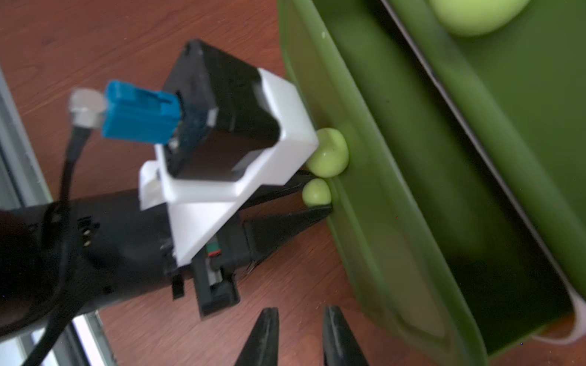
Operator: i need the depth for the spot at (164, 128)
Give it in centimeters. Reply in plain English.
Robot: From the lens, the spot at (164, 128) is about 7.5 centimeters away.
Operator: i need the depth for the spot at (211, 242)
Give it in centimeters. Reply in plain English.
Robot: From the lens, the spot at (211, 242) is about 13.2 centimeters away.
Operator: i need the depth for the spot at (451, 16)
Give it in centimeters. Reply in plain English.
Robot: From the lens, the spot at (451, 16) is about 7.0 centimeters away.
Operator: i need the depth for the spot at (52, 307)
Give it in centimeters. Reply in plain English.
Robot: From the lens, the spot at (52, 307) is about 11.6 centimeters away.
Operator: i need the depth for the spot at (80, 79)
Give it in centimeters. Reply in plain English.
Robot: From the lens, the spot at (80, 79) is about 28.6 centimeters away.
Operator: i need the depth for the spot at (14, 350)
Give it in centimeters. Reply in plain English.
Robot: From the lens, the spot at (14, 350) is about 20.2 centimeters away.
